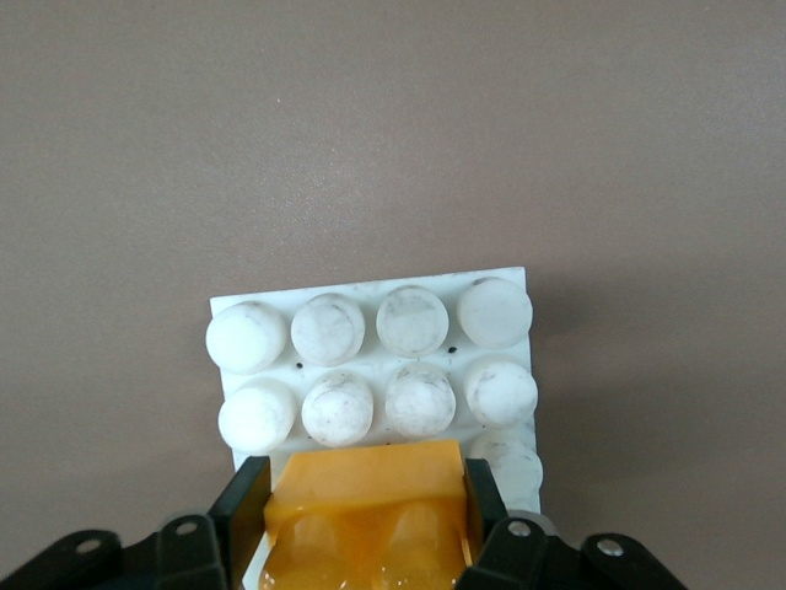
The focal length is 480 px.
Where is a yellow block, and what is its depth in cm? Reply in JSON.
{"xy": [372, 516], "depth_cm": 13.8}
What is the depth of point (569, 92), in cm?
18.9
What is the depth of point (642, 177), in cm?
19.3
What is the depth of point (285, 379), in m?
0.192
